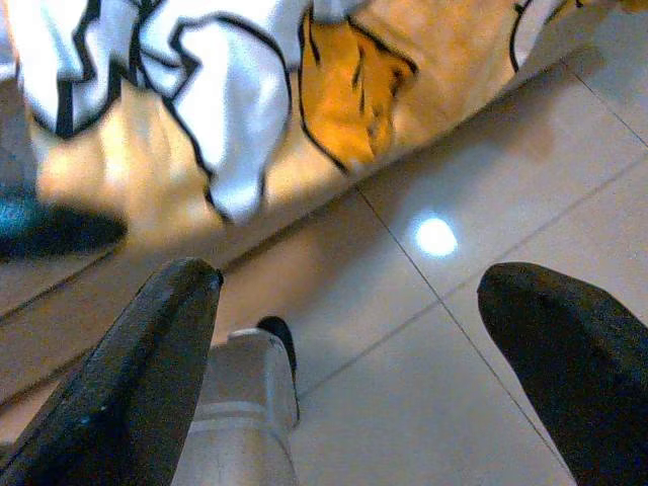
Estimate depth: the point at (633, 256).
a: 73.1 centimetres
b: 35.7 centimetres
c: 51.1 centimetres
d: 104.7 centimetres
a
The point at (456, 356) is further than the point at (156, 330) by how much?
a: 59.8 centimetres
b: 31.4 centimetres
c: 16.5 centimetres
a
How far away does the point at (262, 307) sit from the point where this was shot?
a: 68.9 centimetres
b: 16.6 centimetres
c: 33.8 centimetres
a
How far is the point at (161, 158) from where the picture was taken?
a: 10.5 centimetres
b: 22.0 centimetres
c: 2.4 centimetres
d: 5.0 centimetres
b
